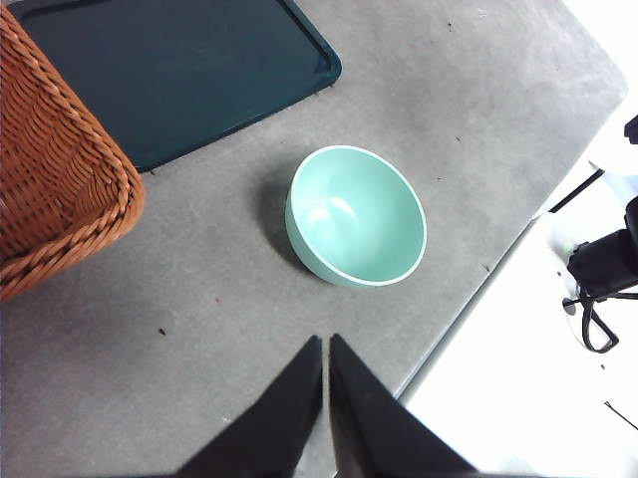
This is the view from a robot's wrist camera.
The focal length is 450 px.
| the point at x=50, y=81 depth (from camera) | 27 cm. |
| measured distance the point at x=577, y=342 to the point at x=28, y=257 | 50 cm. |
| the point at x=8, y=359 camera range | 26 cm. |
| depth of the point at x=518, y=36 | 70 cm. |
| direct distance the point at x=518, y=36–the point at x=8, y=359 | 75 cm. |
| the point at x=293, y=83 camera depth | 45 cm. |
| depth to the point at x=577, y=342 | 48 cm. |
